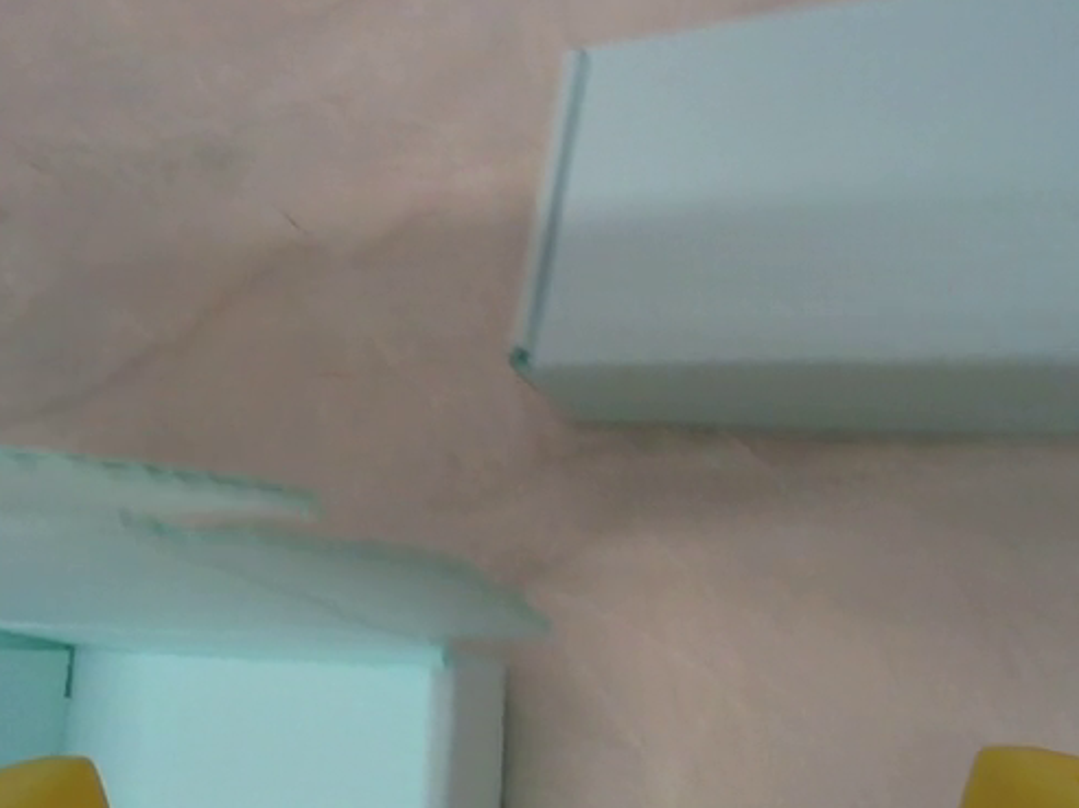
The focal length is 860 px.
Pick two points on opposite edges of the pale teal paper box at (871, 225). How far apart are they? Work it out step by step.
Physical size ≈ 10.7 cm
Endpoints: (871, 1), (871, 430)
Size in the image = 430 - 1 = 429 px
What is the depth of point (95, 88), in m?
0.432
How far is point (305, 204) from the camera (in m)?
0.340
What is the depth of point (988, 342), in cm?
17.8
